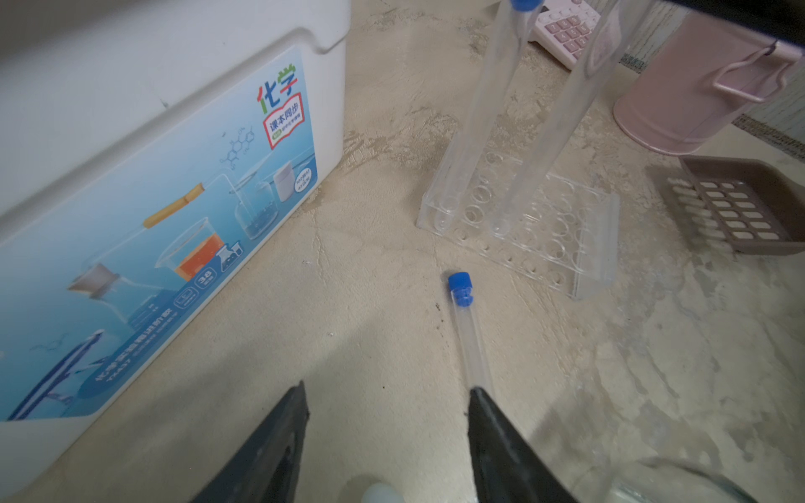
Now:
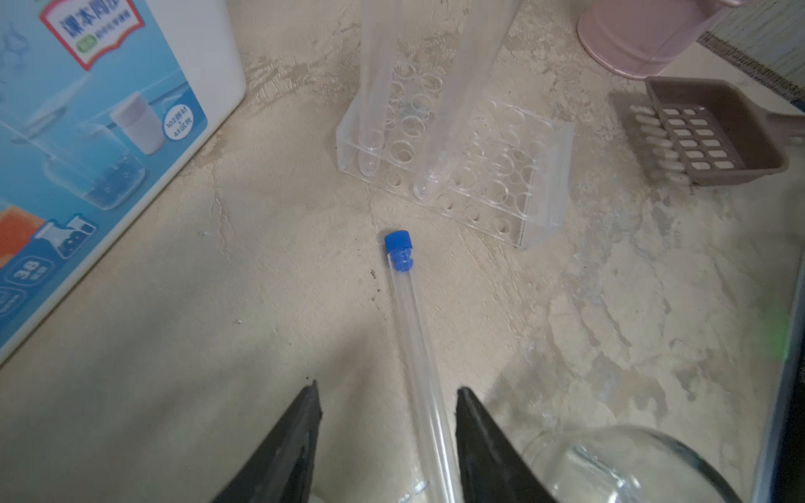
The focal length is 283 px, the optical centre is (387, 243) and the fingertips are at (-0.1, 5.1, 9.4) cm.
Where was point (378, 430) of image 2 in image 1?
[442, 442]
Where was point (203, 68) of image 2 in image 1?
[324, 143]
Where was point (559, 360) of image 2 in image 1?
[607, 402]
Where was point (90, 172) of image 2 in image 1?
[253, 213]
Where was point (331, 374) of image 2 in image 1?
[403, 387]
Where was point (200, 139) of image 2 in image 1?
[309, 191]
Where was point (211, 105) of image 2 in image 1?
[322, 168]
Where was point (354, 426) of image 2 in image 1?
[421, 435]
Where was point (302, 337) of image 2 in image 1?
[379, 353]
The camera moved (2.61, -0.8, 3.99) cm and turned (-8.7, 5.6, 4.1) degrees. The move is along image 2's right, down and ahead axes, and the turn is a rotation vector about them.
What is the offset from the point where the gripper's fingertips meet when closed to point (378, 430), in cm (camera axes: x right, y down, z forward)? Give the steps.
Match in image 1: (442, 442)
Lens distortion: small
Corrected for the turn = (442, 442) rotated by (8.7, -5.6, -4.1) degrees = (421, 378)
Parallax in y = 378 − 430 = -52 px
Pixels from centre = 378 − 243 = 135 px
Depth = (focal length × move down − pixels from centre × move ahead) / parallax = (283 × (-0.8) − 135 × 3.99) / (-52) = (-226.4 − 538.65) / (-52) = -765.05 / (-52) = 14.7 cm
Right of the camera ≈ -0.4 cm
Down from the camera ≈ 9.2 cm
Offset = (right, down, depth) − fingertips = (-0.4, 9.2, 14.7) − (-0.1, 5.1, 9.4) = (-0.3, 4.1, 5.3) cm
Between the fingers? no
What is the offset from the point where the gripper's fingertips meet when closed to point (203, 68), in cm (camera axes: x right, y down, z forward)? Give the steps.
Match in image 1: (324, 143)
Lens distortion: small
Corrected for the turn = (324, 143) rotated by (8.7, -5.6, -4.1) degrees = (279, 94)
Parallax in x = 279 − 203 = 76 px
Pixels from centre = 279 − 387 = -108 px
Depth = (focal length × move right − pixels from centre × move ahead) / parallax = (283 × 2.61 − (-108) × 3.99) / 76 = (738.63 − (-430.92)) / 76 = 1169.55 / 76 = 15.4 cm
Right of the camera ≈ -10.0 cm
Down from the camera ≈ -8.9 cm
Offset = (right, down, depth) − fingertips = (-10.0, -8.9, 15.4) − (-0.1, 5.1, 9.4) = (-9.9, -14.0, 6.0) cm
Between the fingers? no
